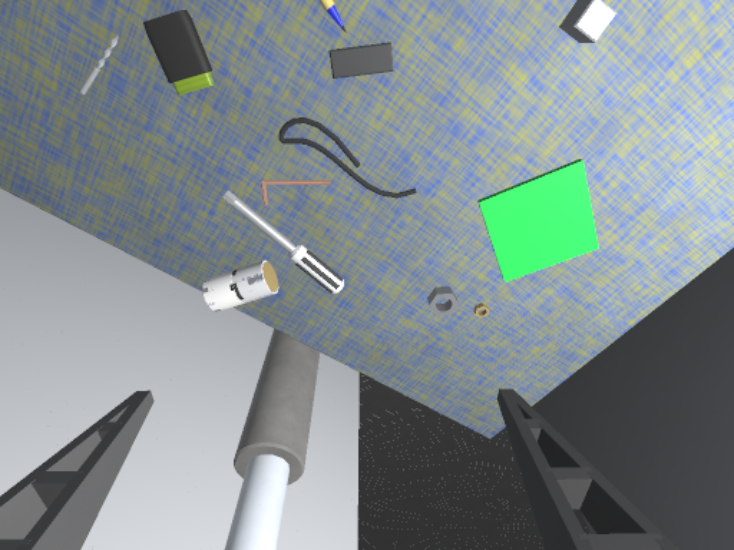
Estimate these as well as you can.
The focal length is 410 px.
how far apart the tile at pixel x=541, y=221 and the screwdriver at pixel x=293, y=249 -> 226 mm
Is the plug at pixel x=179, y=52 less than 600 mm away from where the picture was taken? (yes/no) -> yes
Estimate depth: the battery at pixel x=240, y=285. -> 368 mm
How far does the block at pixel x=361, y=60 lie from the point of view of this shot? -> 288 mm
